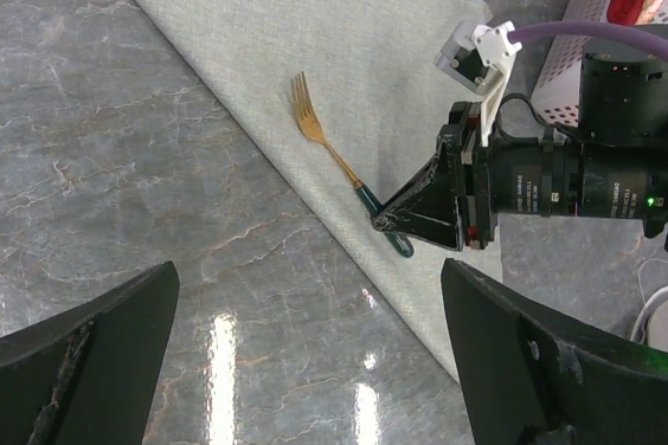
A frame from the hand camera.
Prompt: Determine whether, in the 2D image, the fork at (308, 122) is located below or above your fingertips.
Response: above

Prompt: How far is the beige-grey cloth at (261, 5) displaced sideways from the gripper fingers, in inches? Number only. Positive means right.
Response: -1.7

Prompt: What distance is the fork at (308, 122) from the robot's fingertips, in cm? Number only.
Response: 26.2

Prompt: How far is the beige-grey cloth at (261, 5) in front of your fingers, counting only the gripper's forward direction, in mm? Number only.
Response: 303

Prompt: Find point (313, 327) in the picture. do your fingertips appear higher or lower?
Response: higher

